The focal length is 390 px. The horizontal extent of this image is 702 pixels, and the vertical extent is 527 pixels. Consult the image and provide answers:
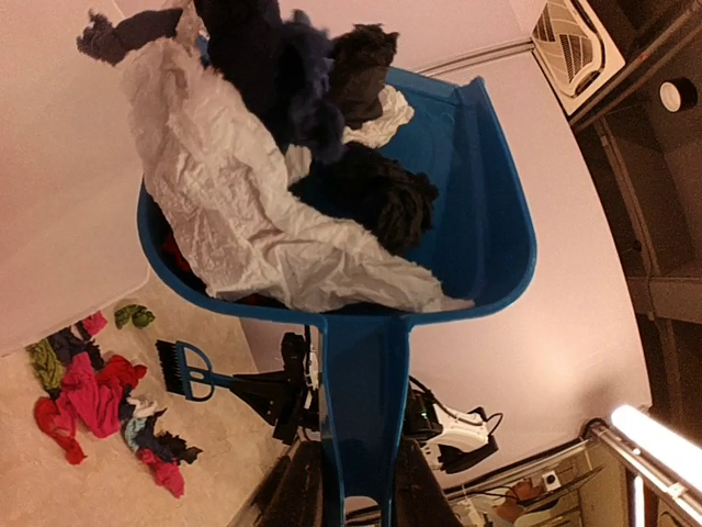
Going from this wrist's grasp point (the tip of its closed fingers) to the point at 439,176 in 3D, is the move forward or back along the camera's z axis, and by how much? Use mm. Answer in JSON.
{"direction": "forward", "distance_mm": 43}

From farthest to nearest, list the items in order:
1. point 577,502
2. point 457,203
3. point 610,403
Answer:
point 577,502
point 610,403
point 457,203

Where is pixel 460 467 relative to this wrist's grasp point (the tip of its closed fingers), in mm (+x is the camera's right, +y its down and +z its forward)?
(200, 327, 543)

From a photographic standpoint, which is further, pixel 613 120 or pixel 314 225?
pixel 613 120

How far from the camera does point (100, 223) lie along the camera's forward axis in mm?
170

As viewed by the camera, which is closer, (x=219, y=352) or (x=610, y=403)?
(x=219, y=352)

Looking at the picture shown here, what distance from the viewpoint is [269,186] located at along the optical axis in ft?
0.260

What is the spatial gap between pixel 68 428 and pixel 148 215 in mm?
376

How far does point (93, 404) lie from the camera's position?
0.342 meters

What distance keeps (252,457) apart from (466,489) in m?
0.545

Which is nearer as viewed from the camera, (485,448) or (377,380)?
(377,380)

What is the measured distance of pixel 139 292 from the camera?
21.25 inches

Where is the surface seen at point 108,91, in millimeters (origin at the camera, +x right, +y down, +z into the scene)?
(-145, -102, 182)

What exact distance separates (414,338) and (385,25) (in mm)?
685

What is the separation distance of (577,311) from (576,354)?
109 mm

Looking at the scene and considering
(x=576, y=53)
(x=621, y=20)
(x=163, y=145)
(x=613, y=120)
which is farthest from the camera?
(x=613, y=120)

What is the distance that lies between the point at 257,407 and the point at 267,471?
32.0 centimetres

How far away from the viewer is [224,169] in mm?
75

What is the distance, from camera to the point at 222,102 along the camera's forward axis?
0.072 meters

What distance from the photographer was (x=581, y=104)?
2263 millimetres

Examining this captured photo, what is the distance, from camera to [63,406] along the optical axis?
0.306 m

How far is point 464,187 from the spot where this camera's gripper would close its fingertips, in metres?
0.098

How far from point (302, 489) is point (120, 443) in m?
0.454

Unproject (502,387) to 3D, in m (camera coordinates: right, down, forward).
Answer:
(0.367, 0.299, 0.866)

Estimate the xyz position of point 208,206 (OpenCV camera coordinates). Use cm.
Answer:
(-2.9, -1.2, 7.6)

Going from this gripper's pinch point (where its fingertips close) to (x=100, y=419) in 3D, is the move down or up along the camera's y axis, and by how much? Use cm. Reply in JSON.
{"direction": "down", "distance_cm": 12.5}

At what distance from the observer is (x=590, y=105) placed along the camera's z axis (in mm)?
2289
